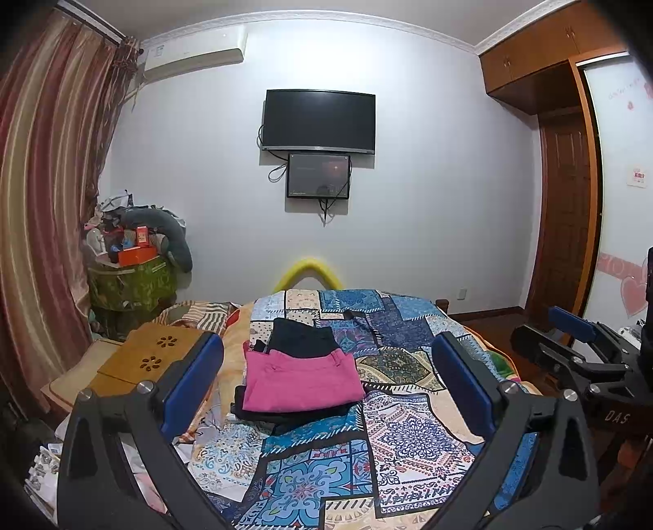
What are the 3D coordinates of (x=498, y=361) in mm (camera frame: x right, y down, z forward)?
(501, 288, 567)

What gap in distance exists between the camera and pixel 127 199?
52.67 inches

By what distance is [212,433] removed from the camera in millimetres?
431

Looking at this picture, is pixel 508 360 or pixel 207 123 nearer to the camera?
pixel 508 360

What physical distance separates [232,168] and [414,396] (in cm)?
161.7

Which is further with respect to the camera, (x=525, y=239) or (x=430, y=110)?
(x=525, y=239)

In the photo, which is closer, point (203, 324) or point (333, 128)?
point (203, 324)

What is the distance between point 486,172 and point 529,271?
113.2 centimetres

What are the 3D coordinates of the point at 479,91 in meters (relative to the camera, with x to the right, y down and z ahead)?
(1.316, -1.485, 1.478)

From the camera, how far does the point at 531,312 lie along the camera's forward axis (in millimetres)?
1856

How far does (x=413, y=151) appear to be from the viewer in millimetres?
1586

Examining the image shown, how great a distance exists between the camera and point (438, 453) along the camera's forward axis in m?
0.279

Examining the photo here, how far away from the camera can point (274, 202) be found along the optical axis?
1.599m

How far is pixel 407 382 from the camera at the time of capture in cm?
52.6

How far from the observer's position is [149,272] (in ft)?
4.111

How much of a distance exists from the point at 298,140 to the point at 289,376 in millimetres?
1381

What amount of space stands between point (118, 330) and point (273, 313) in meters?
1.395

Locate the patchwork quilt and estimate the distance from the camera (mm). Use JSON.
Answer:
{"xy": [408, 440], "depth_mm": 323}
